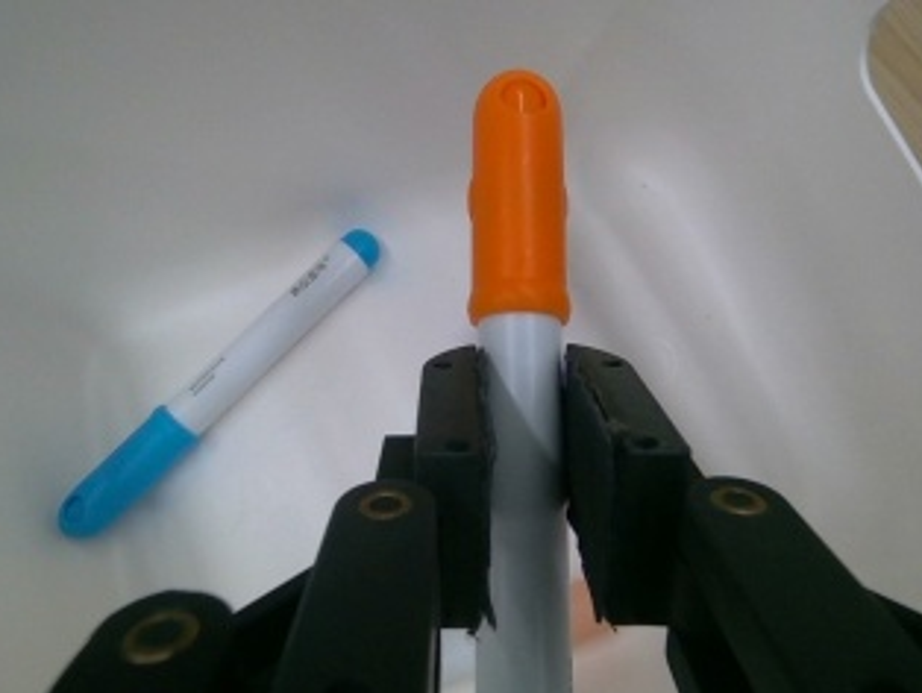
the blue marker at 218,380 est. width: 1.5 cm.
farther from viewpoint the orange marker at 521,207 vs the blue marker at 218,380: The blue marker.
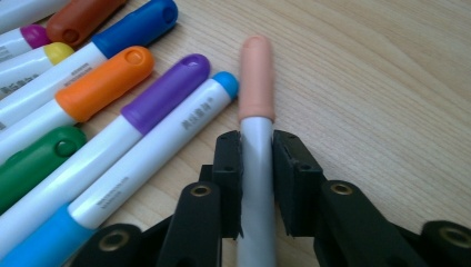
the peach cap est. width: 1.5 cm.
